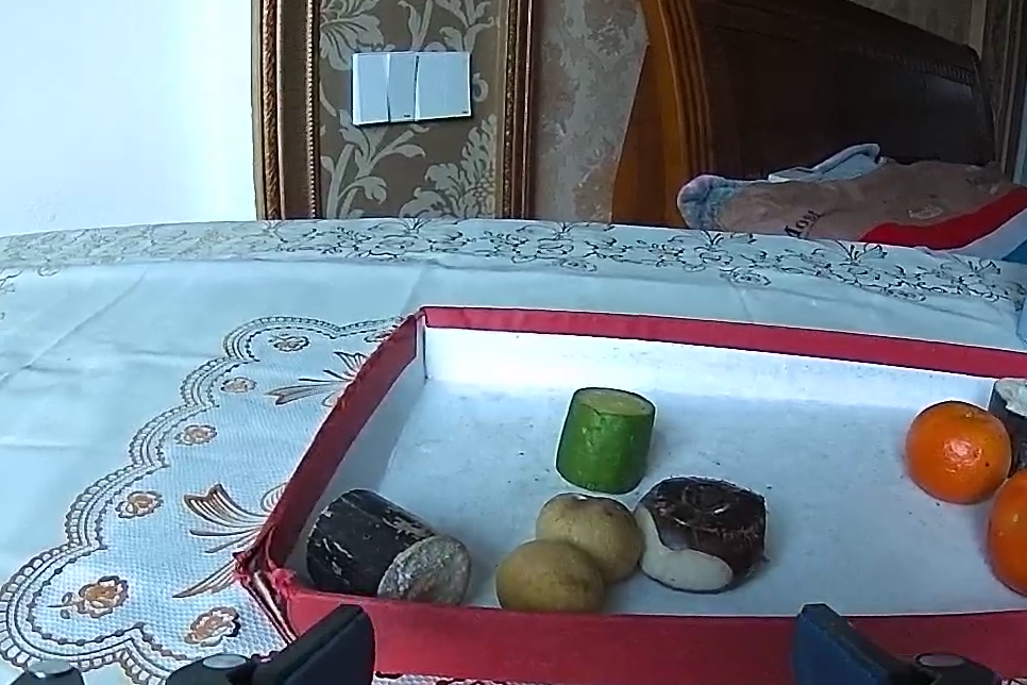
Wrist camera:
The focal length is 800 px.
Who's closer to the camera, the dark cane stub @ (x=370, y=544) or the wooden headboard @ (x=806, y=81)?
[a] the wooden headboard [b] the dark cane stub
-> b
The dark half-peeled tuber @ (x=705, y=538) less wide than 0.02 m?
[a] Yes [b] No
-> b
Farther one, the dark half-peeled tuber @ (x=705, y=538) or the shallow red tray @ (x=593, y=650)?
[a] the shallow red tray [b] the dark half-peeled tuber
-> b
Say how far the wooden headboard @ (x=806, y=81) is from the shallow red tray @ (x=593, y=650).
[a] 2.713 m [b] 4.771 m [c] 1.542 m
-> c
